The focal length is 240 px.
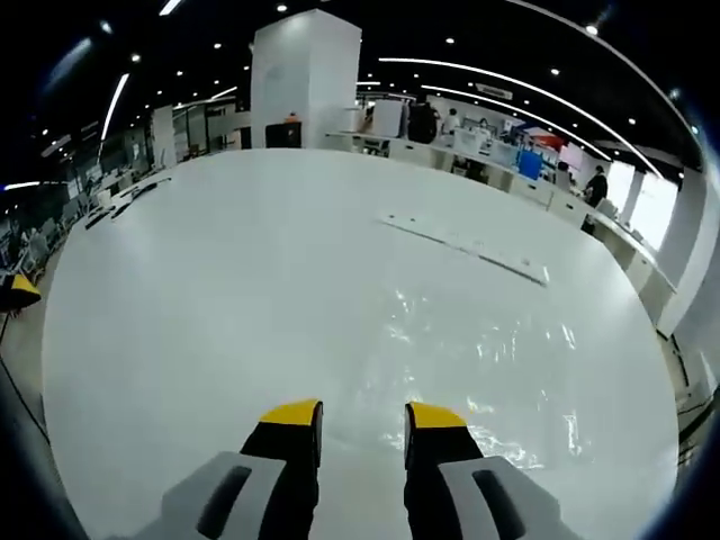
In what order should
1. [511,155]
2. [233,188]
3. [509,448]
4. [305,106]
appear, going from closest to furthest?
[509,448] → [233,188] → [511,155] → [305,106]

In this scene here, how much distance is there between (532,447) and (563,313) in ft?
0.70

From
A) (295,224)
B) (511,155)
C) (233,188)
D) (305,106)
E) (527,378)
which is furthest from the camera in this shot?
(305,106)

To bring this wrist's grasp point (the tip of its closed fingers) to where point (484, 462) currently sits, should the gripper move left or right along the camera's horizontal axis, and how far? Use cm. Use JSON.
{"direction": "right", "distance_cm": 2.7}

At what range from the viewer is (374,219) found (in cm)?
38.8

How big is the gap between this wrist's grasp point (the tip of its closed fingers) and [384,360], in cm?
5.7

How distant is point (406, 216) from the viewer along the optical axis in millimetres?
413

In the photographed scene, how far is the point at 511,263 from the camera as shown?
32.4 centimetres

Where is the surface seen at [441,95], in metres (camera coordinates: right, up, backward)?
(1.958, 4.734, -4.064)

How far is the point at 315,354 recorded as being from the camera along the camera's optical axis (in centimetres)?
18.4

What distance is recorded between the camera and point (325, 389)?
16.1cm

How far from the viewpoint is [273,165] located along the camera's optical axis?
0.72 m

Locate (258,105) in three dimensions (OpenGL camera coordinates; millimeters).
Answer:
(-1212, 2185, -1976)

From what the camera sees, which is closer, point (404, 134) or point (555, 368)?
point (555, 368)

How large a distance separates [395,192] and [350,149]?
8.203ft

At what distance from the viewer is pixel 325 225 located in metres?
0.36

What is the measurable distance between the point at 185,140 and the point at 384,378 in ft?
21.26

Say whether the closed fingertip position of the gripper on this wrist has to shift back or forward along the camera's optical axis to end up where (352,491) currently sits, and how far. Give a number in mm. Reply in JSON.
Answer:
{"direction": "back", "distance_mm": 22}

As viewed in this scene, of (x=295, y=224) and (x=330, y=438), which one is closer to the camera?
(x=330, y=438)

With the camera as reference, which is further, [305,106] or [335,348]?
[305,106]

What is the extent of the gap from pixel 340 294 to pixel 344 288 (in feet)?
0.03

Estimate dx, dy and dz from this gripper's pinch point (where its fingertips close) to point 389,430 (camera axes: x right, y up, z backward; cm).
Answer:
(0.8, -4.0, -1.3)

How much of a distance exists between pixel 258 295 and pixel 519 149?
240.3 centimetres

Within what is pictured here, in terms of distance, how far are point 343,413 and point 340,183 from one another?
0.54 m

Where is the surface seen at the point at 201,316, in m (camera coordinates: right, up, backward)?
(-0.159, -0.027, -0.199)

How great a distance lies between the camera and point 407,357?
188 millimetres

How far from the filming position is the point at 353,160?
2.717ft
